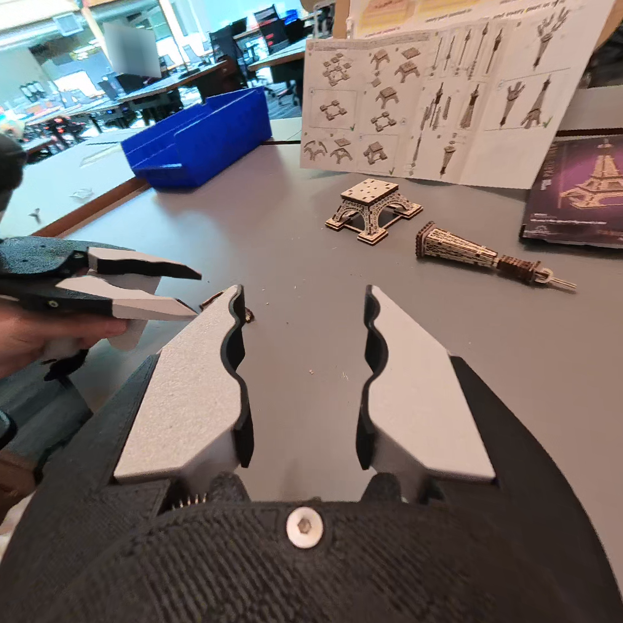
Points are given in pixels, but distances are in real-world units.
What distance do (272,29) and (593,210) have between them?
4.956 metres

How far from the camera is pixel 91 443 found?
6.5 cm

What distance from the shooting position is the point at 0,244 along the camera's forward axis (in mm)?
238

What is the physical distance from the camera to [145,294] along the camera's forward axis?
0.802 feet

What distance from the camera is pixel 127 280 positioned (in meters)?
0.296

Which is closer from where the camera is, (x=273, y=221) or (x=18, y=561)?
(x=18, y=561)

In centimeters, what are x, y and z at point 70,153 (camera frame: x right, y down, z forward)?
(-109.2, -71.3, 136.4)

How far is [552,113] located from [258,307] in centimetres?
34.0

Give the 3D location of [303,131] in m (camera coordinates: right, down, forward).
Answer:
(-0.014, -0.280, 0.479)

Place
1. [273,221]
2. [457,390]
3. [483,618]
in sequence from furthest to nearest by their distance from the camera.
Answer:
1. [273,221]
2. [457,390]
3. [483,618]

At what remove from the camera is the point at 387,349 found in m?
0.094

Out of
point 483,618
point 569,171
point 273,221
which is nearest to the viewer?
point 483,618

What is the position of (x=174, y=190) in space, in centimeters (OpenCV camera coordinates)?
(-29.7, -26.2, 65.7)

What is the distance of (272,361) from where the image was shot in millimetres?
259

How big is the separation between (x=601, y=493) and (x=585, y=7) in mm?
397

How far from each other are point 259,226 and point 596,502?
1.379 feet

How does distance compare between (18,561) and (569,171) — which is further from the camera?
(569,171)

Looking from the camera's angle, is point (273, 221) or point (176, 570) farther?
point (273, 221)

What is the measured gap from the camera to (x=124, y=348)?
0.866ft

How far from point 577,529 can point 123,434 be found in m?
0.089

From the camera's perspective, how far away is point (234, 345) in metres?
0.102

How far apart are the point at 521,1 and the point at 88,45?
23.532 ft

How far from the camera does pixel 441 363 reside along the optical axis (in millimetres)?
89
